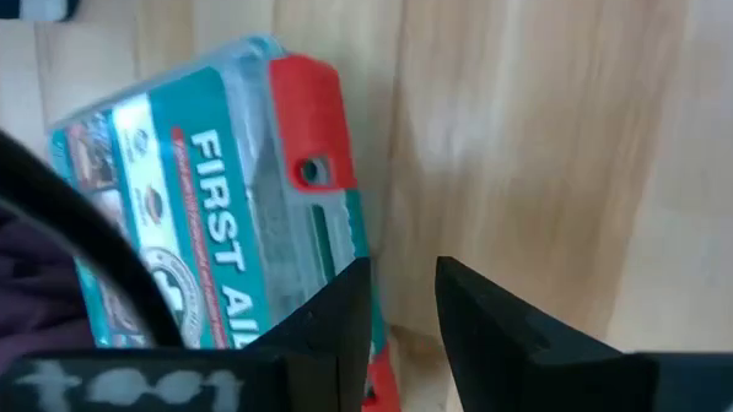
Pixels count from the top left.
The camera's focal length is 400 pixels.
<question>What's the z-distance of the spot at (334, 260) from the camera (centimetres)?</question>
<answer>11.5 cm</answer>
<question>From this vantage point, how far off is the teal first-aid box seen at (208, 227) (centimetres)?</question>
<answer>12.6 cm</answer>
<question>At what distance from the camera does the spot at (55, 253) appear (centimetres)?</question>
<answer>20.0 cm</answer>
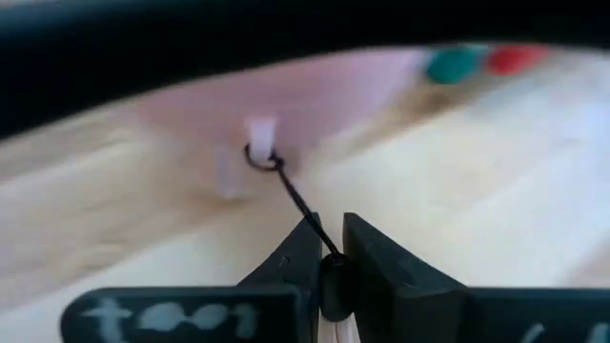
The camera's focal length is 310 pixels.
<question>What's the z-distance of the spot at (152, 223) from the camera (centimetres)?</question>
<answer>13.1 cm</answer>
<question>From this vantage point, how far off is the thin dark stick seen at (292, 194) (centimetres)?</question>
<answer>14.2 cm</answer>
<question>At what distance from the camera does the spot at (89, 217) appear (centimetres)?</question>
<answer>12.9 cm</answer>
